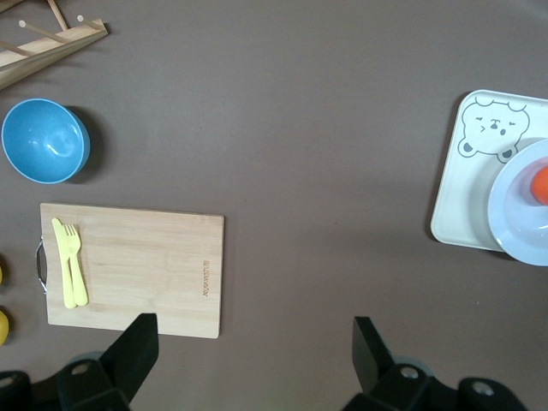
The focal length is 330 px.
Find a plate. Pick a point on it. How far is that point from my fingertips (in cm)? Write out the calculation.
Where the fingertips would meet: pixel (255, 334), depth: about 16.4 cm
Plate: pixel (518, 223), depth: about 58.8 cm
Forward = object depth - fingertip depth = 58.8 - 16.4 = 42.4 cm
Right of the fingertips: about 44.3 cm
Down from the fingertips: about -3.7 cm
Total distance = sqrt(forward^2 + right^2 + down^2) = sqrt(42.4^2 + 44.3^2 + (-3.7)^2) = 61.4 cm
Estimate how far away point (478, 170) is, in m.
0.574
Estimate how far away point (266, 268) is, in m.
0.616
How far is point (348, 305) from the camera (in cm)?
62.6
